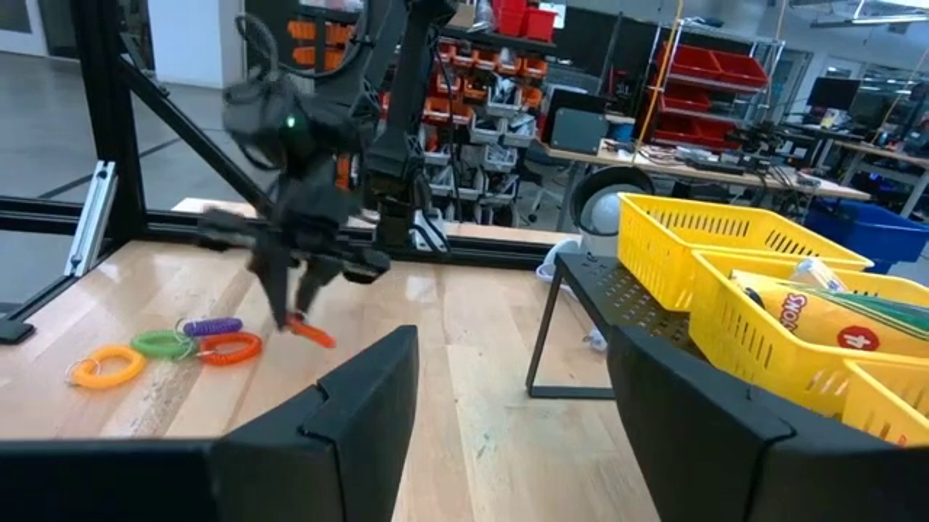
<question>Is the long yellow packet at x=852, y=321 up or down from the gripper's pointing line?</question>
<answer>Down.</answer>
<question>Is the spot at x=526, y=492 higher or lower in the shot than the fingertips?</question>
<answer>Lower.</answer>
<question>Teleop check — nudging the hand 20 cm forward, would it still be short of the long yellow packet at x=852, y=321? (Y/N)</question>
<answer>N.</answer>
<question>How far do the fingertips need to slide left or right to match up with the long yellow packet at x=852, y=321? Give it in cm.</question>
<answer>Right 17.5 cm.</answer>
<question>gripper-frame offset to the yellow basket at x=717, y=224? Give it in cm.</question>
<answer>Right 21.3 cm, down 5.7 cm and forward 30.4 cm.</answer>
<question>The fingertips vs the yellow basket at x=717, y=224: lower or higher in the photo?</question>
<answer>Lower.</answer>
